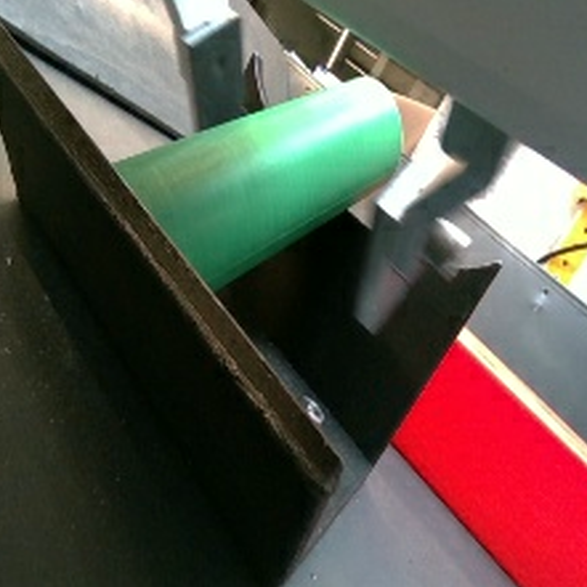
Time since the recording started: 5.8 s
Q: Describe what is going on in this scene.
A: A green cylinder sits tilted in a dark holder with upright walls, with grey gripper parts close by. The holder rests on a dark grey surface, and a long red object lies to the right. The background is cluttered, with a bit of something yellow at the right edge.
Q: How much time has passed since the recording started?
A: 5.8 seconds have passed since the recording started.
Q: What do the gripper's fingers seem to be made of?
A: Grey metal, by the look of it
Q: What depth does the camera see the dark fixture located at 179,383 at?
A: about 0.079 m
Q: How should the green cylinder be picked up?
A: Grip it firmly across its rounded sides and lift it slowly so it doesn't roll or catch on the walls beside it.
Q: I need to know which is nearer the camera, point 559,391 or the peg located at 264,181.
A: the peg located at 264,181
